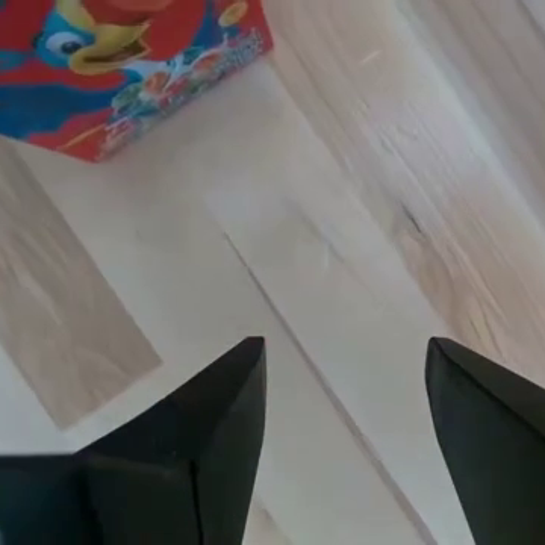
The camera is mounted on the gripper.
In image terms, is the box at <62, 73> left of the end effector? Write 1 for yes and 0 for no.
1

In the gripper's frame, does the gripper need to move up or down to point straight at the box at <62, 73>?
up

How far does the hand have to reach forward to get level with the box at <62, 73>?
18 mm

